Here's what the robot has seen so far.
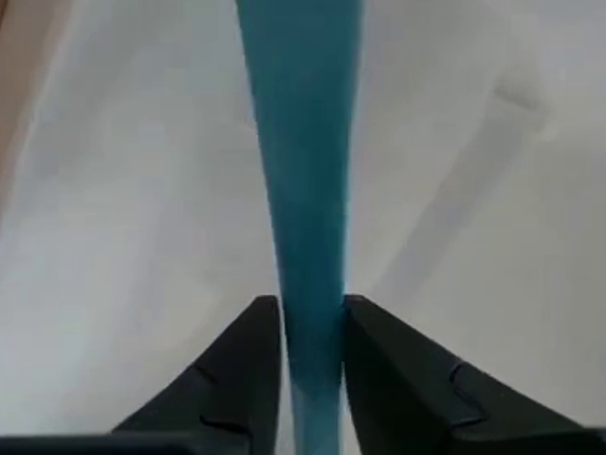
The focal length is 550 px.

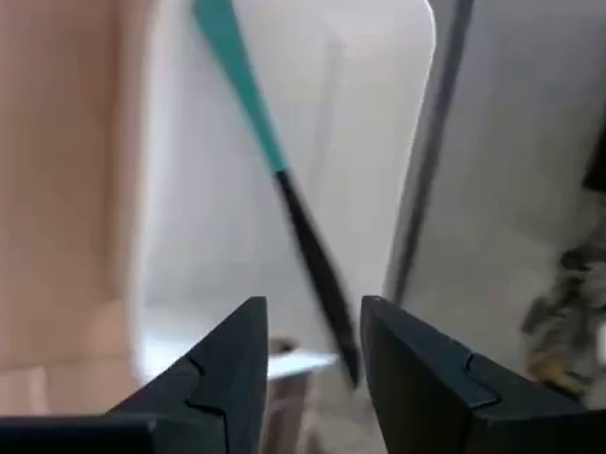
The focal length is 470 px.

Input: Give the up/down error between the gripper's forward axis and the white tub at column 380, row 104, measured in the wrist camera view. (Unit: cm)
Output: up: 3.7 centimetres
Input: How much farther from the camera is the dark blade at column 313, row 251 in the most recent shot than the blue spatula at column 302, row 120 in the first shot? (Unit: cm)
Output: 17.9 centimetres
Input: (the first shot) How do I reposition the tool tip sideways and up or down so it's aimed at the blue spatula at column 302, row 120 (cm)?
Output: left: 0.6 centimetres / up: 4.3 centimetres
